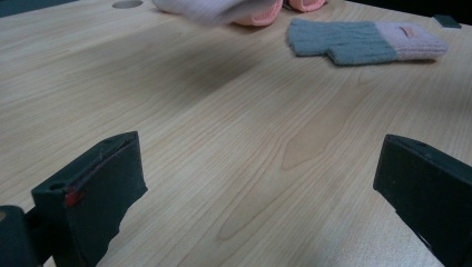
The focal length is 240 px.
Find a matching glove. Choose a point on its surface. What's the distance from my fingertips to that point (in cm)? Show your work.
Where the fingertips would meet: at (256, 149), depth ≈ 11.4 cm
Matching glove: at (361, 42), depth ≈ 26.3 cm
Ahead = object depth - fingertip depth = 26.3 - 11.4 = 14.9 cm
Right of the fingertips ≈ 12.7 cm
Down from the fingertips ≈ -10.7 cm
Distance = √(ahead² + right² + down²) = √(14.9² + 12.7² + (-10.7)²) = 22.3 cm
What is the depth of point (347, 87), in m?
0.22
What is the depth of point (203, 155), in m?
0.16
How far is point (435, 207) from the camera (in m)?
0.07
